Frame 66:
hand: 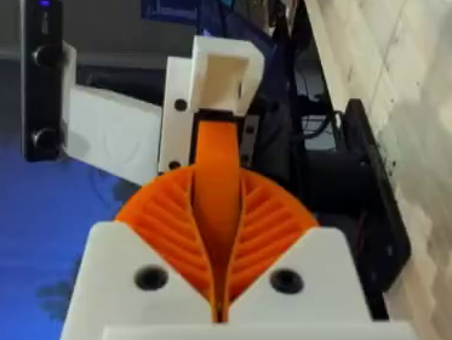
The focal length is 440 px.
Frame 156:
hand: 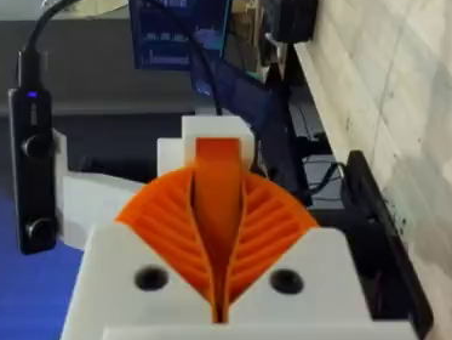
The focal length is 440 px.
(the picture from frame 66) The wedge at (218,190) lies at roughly 17.7 centimeters from the camera.
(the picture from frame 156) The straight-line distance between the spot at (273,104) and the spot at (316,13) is 22.5 centimeters.
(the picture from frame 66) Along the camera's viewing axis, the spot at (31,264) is 179.7 centimeters out.
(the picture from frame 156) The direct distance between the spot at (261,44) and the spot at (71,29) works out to 95.6 centimeters.
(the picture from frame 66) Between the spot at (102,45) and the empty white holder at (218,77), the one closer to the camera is the empty white holder at (218,77).
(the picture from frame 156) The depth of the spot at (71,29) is 186.7 centimeters.
